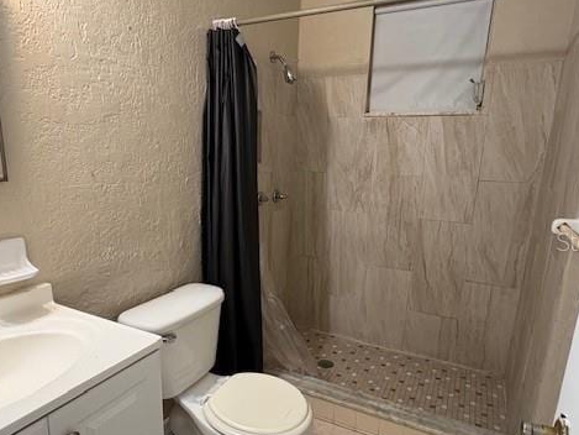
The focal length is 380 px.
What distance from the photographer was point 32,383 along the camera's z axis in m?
0.90

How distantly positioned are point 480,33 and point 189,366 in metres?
2.19

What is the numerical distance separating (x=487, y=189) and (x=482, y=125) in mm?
348

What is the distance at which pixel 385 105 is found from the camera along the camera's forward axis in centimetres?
236

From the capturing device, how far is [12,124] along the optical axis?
105 centimetres

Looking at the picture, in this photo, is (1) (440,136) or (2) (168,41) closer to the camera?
(2) (168,41)

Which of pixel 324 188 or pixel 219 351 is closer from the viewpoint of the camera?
pixel 219 351

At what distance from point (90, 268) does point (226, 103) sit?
2.92 ft

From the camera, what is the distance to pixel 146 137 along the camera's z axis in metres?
1.45

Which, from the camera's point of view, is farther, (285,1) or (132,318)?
(285,1)

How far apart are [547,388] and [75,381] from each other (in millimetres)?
1417

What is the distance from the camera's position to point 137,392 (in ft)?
3.04

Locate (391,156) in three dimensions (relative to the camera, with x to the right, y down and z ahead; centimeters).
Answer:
(62, -36, 234)

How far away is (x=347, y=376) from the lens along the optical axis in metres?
2.22

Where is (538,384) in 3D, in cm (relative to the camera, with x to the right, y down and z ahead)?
(91, 61, 138)

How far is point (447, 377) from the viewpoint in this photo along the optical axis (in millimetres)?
2228

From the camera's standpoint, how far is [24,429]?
68cm

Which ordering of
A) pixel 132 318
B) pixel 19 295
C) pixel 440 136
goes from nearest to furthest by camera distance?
1. pixel 19 295
2. pixel 132 318
3. pixel 440 136

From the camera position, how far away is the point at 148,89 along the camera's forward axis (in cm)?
145

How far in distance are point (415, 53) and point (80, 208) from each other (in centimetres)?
196

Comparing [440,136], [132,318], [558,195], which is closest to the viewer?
[132,318]

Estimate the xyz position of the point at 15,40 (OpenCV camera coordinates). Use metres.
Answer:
(-0.75, -0.48, 1.04)

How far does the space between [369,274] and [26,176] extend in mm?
1984
